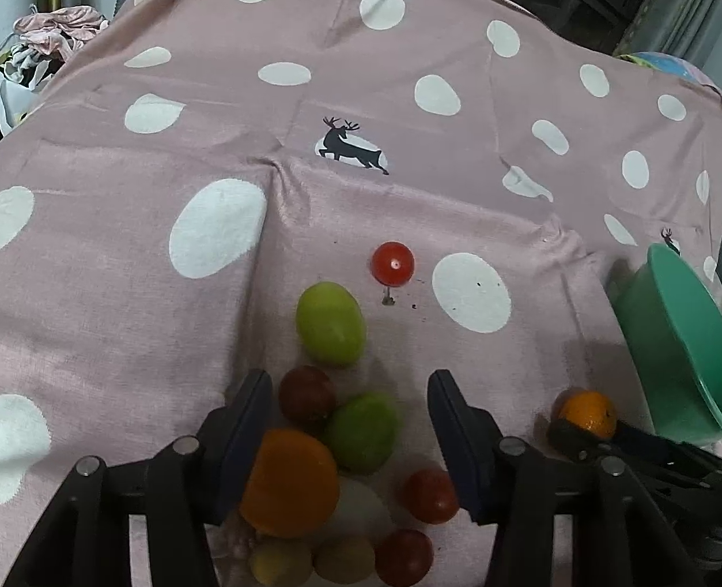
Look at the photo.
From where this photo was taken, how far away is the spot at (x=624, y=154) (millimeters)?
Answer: 448 mm.
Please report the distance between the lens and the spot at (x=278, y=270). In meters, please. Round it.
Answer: Somewhere near 0.21 m.
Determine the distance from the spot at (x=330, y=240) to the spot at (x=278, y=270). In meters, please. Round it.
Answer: The distance is about 0.05 m.
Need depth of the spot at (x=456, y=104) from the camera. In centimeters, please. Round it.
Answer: The spot at (x=456, y=104) sits about 40 cm away.
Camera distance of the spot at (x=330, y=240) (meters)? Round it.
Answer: The camera is 0.24 m from the spot at (x=330, y=240).
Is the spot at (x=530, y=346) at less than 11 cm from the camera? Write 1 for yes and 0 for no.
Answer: 0
